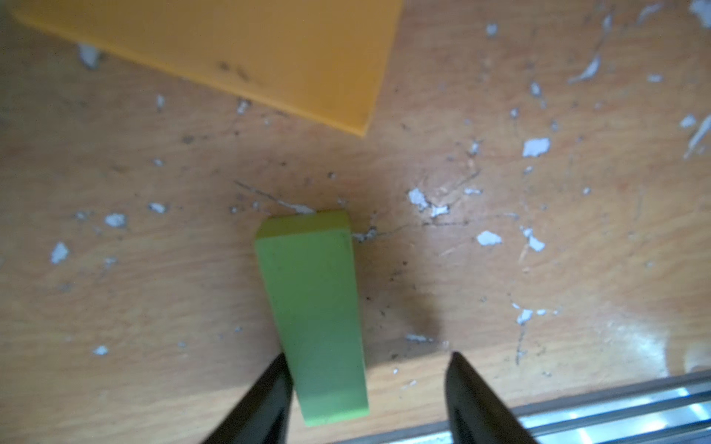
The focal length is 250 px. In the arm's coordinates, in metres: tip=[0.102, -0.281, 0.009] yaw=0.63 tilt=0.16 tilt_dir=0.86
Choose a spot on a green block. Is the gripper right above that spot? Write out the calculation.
Green block: at (311, 308)
Where the gripper would land: (363, 365)
Error right in the image: about -0.016 m
Error up in the image: about 0.035 m
Image right, in the arm's axes = (cos(yaw), sin(yaw)) = (cos(0.63), sin(0.63)) = (0.808, 0.589)
Image up, in the arm's axes = (-sin(yaw), cos(yaw)) = (-0.589, 0.808)
Move = error right * image right + error up * image up = -0.016 * (0.808, 0.589) + 0.035 * (-0.589, 0.808) = (-0.034, 0.019) m
Target = tip + move = (0.102, -0.281) + (-0.034, 0.019) = (0.068, -0.262) m
Length of the move = sqrt((-0.034)^2 + 0.019^2) = 0.039 m
Lined up (within 0.02 m)? 0.039 >= 0.02, so no
